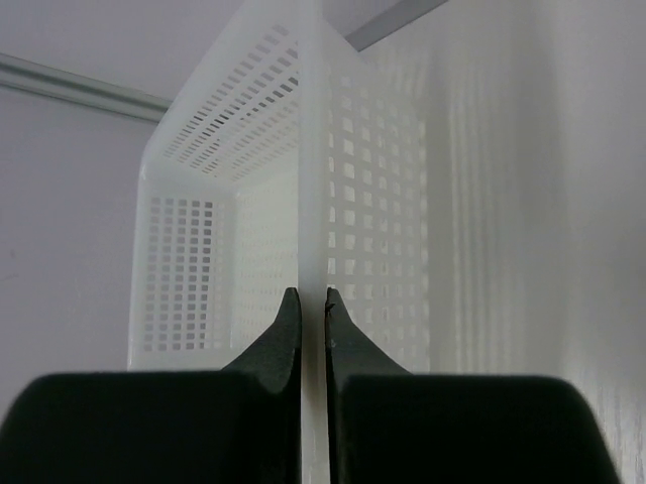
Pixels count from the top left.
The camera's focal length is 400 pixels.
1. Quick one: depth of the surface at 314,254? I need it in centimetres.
~13.7 cm
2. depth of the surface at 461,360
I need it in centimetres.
~20.8 cm
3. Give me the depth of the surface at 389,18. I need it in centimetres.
~28.0 cm
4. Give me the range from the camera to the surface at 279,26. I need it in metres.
~0.207 m
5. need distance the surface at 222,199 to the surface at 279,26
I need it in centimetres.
~21.5 cm
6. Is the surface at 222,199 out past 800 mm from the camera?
nope
